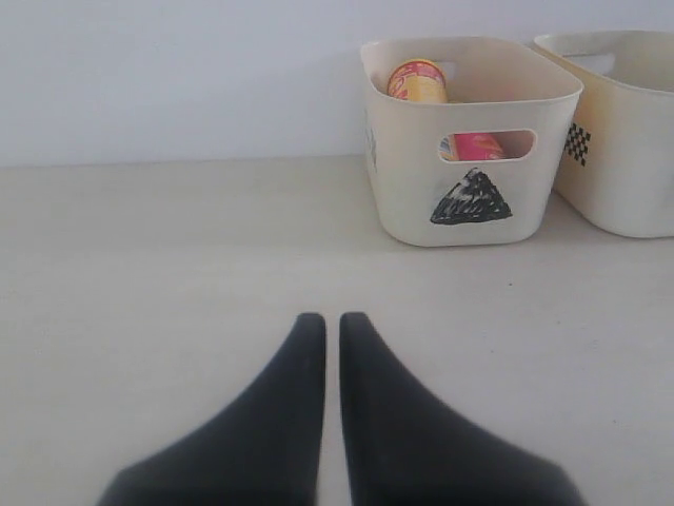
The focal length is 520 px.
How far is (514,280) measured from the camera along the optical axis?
0.450m

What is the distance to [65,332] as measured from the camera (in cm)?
38.9

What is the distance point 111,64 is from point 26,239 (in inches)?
9.07

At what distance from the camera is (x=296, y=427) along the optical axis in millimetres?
70

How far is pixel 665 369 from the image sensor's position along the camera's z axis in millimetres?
365

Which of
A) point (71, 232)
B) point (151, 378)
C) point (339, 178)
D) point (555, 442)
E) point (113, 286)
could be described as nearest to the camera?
point (555, 442)

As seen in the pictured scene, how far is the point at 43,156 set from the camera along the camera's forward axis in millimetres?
656

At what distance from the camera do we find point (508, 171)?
44.5 centimetres

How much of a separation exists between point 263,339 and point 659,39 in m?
0.572

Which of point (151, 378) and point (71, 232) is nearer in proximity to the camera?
point (151, 378)

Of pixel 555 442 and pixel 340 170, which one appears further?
pixel 340 170

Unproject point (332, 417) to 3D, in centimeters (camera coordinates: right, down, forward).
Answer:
(-0.1, 3.7, 10.2)

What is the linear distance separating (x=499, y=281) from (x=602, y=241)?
131 millimetres

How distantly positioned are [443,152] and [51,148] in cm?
49.0

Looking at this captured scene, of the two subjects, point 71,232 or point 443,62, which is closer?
point 71,232

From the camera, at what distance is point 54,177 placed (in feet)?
1.989

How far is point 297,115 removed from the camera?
658 millimetres

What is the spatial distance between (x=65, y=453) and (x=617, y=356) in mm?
367

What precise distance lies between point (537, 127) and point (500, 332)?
0.550 feet

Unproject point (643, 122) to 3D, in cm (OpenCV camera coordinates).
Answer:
(25.9, -8.9, 43.9)

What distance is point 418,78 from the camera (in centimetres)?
57.4

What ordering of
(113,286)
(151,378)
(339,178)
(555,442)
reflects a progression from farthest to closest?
(339,178) → (113,286) → (151,378) → (555,442)

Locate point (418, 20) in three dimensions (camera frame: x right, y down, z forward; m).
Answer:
(0.098, -0.245, 0.612)
